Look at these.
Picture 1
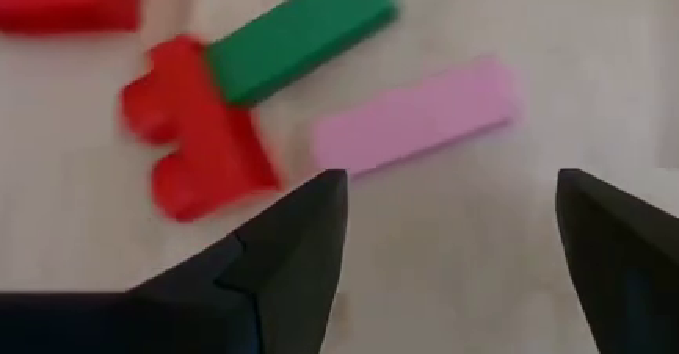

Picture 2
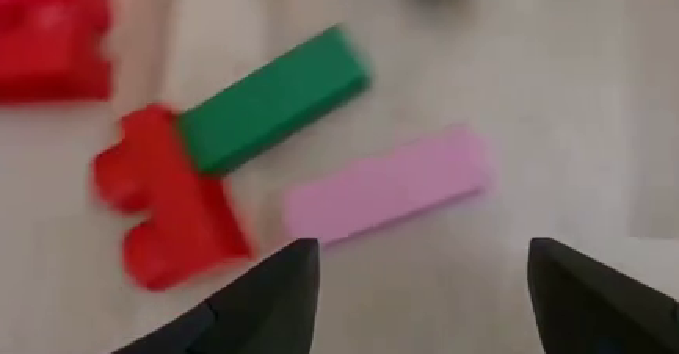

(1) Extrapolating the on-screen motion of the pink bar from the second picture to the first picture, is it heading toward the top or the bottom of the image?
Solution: The top.
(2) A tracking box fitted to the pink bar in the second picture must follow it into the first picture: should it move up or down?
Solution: Up.
